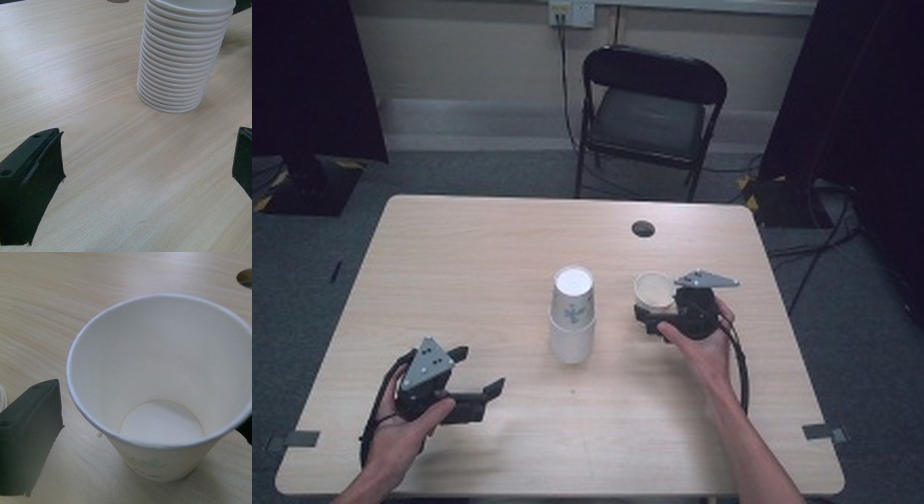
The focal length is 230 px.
Looking through the camera, the single paper cup at <166, 388> is about 14.9 centimeters away.
Looking through the camera, the point at <97, 445> is about 14.9 centimeters away.
Looking through the camera, the point at <125, 295> is about 25.5 centimeters away.
Looking through the camera, the point at <18, 466> is about 6.6 centimeters away.
Looking through the camera, the point at <197, 485> is about 12.7 centimeters away.
Looking through the camera, the point at <219, 361> is about 9.4 centimeters away.
